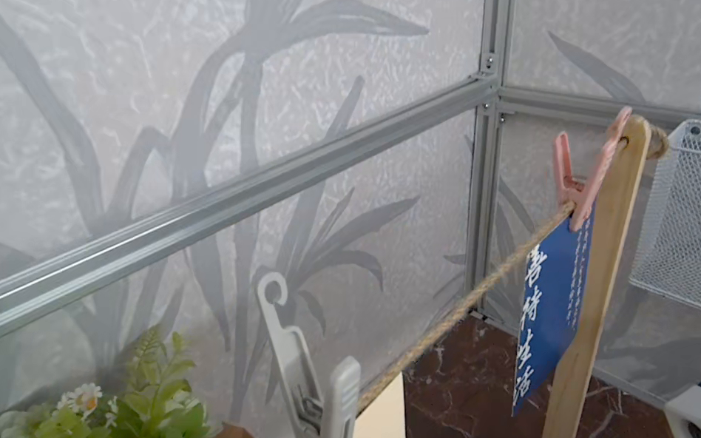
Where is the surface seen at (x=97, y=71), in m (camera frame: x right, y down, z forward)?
(-0.202, -0.110, 0.385)

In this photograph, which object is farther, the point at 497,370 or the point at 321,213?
the point at 497,370

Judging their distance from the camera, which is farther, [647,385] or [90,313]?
[647,385]

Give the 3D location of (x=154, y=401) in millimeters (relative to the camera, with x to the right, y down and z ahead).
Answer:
(-145, 126, 357)

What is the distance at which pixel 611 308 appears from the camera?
32.26 inches

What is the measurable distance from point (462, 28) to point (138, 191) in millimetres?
518

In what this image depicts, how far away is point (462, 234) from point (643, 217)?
297 mm

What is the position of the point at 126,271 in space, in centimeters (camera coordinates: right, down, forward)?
(-19.0, 4.2, 40.8)

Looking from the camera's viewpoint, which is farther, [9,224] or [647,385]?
[647,385]

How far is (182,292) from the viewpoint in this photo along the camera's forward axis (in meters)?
0.504

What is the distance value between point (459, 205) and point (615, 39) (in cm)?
32.1

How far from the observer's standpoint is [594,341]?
43.3 cm

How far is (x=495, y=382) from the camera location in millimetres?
784

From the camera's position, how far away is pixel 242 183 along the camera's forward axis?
0.485 meters

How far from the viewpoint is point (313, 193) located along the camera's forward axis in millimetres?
607

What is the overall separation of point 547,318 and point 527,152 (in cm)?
52.1

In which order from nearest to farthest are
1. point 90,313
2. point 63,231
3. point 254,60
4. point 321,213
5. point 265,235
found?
point 63,231, point 90,313, point 254,60, point 265,235, point 321,213

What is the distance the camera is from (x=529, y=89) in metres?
0.771

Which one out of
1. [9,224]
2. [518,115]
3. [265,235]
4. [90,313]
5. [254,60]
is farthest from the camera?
[518,115]

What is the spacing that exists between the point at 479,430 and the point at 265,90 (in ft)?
1.714

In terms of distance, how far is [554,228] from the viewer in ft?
1.003

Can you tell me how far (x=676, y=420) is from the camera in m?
0.259

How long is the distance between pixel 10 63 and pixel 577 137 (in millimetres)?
709
